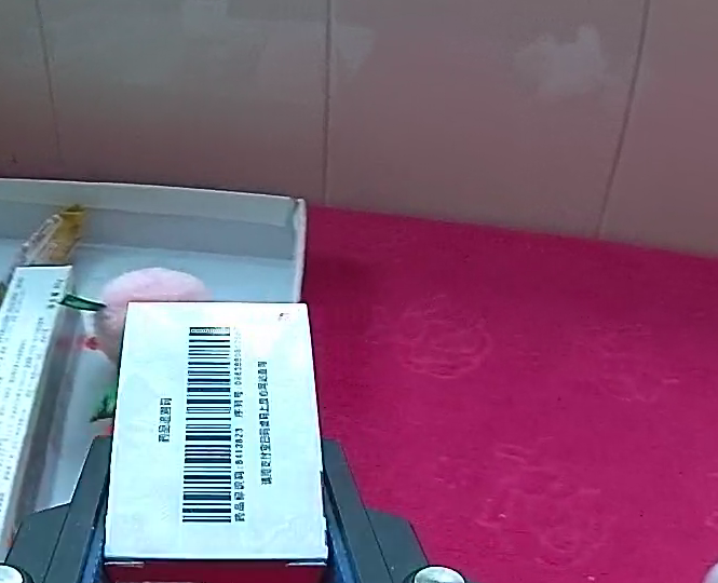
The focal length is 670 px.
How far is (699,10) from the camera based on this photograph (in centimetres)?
35.3

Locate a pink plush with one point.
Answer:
[140, 293]

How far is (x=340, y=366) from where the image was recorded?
330 mm

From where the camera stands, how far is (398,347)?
34.6 cm

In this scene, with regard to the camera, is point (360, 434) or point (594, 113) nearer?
point (360, 434)

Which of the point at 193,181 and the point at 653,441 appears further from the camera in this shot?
the point at 193,181

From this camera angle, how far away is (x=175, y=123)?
42.9 centimetres

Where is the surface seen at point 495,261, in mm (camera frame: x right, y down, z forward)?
(87, -19, 415)

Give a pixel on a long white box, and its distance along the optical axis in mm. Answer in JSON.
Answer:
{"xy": [5, 419], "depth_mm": 218}

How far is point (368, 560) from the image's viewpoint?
0.085 metres

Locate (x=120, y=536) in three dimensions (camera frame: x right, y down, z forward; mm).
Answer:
(-32, 35, 84)

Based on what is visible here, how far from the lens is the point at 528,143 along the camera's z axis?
41.9cm

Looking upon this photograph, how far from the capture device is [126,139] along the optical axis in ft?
1.438

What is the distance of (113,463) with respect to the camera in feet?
0.301

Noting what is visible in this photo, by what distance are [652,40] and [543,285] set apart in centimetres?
17.1

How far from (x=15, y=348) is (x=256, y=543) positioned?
205mm

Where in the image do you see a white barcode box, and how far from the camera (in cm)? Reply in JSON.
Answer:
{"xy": [216, 430], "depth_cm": 9.8}

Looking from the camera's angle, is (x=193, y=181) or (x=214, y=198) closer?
(x=214, y=198)

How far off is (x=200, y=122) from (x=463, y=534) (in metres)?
0.310

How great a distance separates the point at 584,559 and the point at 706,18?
1.057 feet
